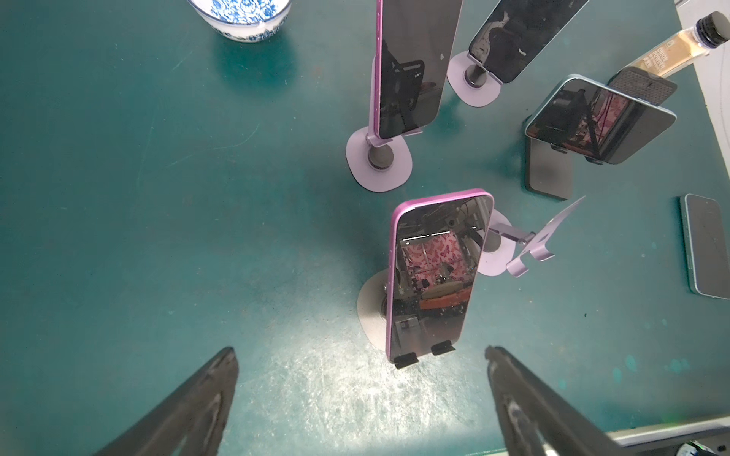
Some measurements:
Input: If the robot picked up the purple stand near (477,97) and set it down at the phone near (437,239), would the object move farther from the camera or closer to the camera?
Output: Closer
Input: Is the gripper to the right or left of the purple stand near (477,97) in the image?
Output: Left
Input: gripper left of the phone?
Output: Yep
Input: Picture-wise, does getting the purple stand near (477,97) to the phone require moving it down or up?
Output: Down
